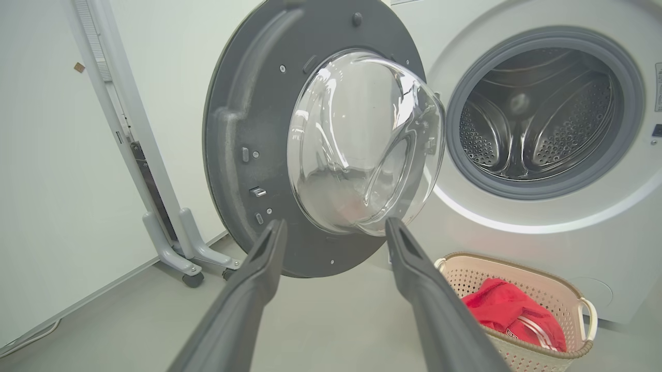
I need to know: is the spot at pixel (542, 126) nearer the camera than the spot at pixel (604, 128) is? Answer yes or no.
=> No.
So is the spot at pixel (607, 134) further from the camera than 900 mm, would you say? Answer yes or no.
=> No.
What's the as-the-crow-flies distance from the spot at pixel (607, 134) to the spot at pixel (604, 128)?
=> 13 mm.
